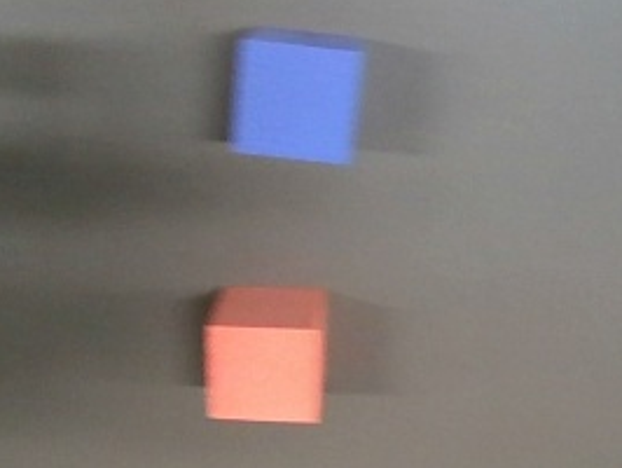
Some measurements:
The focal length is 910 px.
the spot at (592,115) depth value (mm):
519
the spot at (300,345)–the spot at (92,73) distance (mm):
198
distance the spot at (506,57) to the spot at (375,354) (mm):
204
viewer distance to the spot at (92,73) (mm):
531
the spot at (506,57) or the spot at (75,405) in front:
spot at (506,57)
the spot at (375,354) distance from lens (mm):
582
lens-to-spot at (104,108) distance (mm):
538
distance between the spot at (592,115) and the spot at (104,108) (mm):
286
